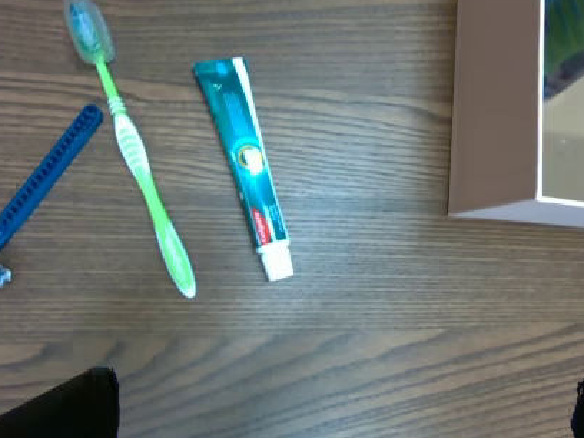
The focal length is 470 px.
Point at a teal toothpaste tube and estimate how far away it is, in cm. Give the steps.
Position in the image: (222, 75)
Endpoints: (217, 60), (289, 275)
Apparent size = √((289 − 217)² + (275 − 60)²) = 227 px
Actual size ≈ 14.4 cm
Distance from the camera = focal length × actual size / apparent size = 470 × 14.4 / 227 = 29.8 cm
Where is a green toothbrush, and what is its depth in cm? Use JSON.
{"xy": [85, 19], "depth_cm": 26.2}
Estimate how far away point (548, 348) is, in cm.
34.5
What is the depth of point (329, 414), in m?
0.304
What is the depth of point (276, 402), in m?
0.297
